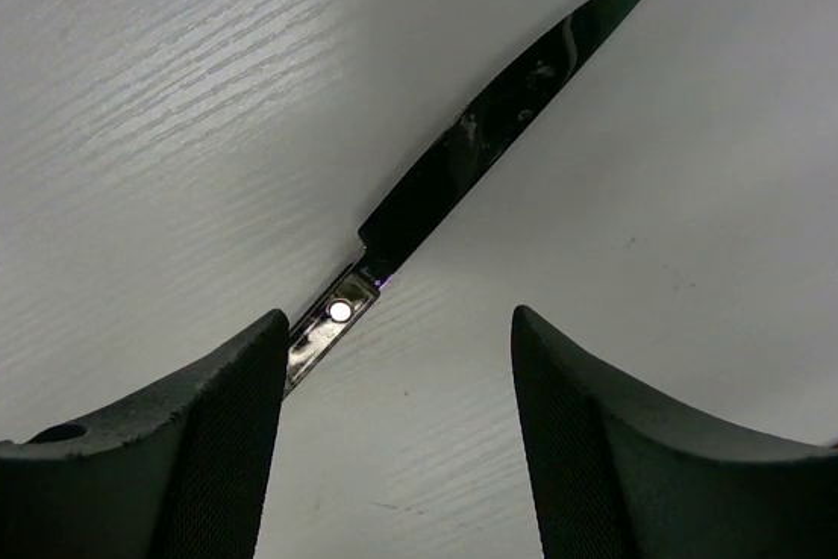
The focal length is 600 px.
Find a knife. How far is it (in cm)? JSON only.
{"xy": [499, 115], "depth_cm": 16.6}
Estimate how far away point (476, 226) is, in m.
0.181
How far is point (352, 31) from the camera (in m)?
0.160
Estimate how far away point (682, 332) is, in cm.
19.6
